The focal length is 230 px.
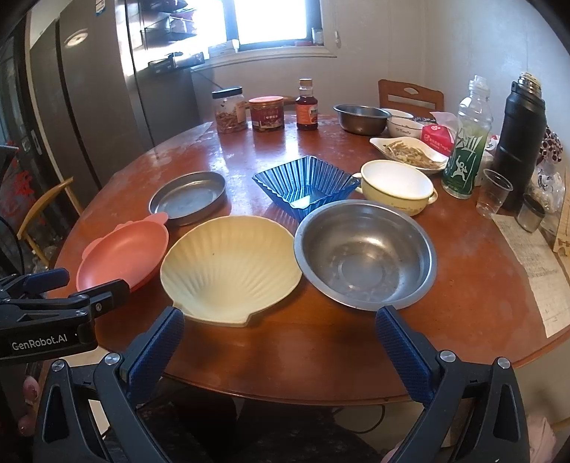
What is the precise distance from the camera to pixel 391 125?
502 mm

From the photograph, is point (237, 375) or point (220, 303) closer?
point (237, 375)

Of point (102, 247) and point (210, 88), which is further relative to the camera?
point (210, 88)

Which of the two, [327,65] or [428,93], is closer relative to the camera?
[428,93]

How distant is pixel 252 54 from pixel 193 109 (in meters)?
0.521

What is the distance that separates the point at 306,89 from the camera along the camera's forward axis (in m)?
0.533

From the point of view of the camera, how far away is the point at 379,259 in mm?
247

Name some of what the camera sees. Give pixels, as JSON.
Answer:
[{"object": "window", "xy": [271, 15]}]

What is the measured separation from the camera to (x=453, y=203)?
1.066 feet

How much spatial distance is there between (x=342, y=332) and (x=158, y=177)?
0.484 meters

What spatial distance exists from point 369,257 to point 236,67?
1461mm

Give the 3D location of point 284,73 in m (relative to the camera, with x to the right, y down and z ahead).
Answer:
(-0.003, -0.985, 1.184)

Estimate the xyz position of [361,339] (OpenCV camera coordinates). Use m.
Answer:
(0.069, 0.097, 0.182)

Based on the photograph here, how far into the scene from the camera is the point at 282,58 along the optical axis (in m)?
1.114

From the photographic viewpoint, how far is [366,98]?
1.224m

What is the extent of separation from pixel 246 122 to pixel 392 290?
2.086 feet

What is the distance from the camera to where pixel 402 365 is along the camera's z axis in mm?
73

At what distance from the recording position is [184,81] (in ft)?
3.545
